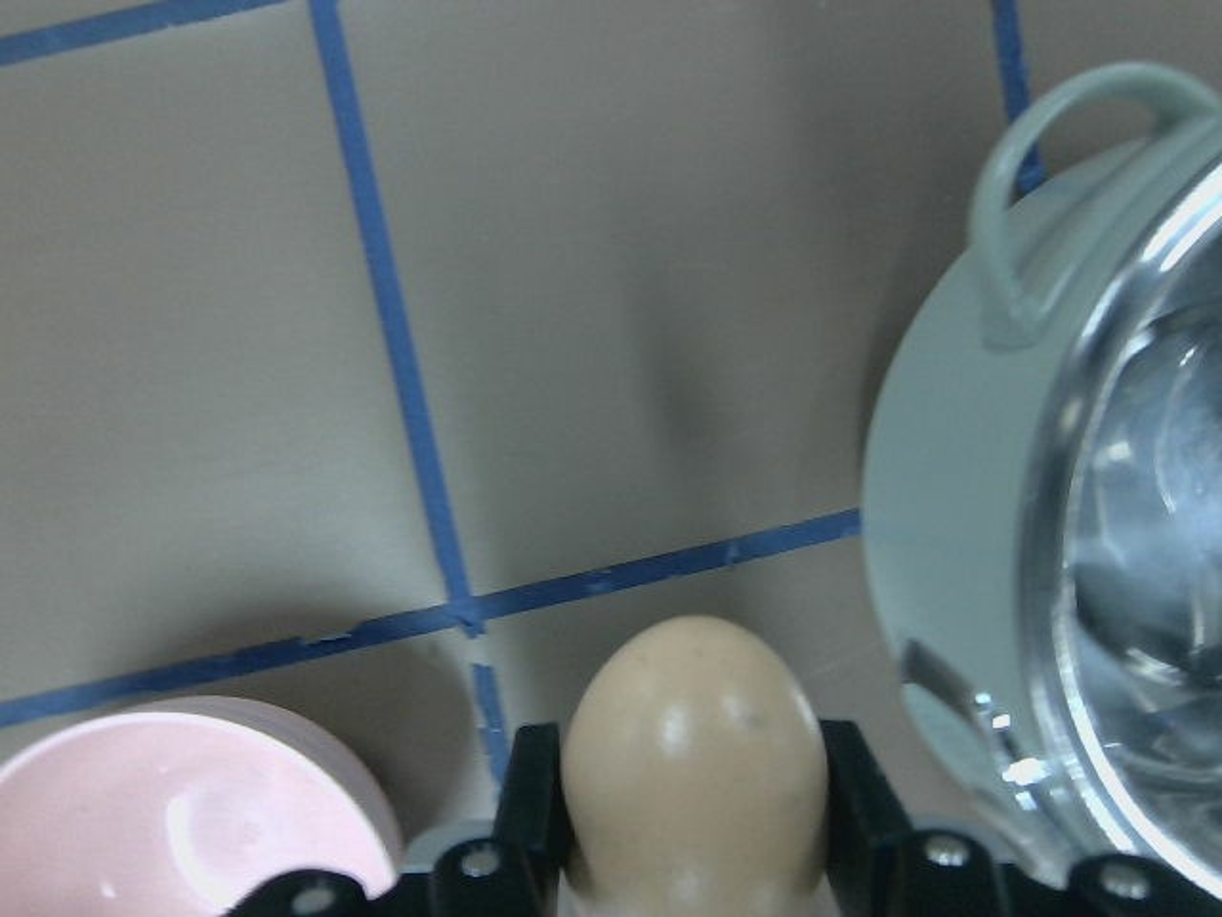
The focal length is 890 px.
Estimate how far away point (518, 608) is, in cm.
34.0
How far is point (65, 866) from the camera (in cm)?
32.6
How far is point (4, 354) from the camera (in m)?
0.325
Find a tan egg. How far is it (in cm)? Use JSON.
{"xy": [694, 763], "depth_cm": 13.0}
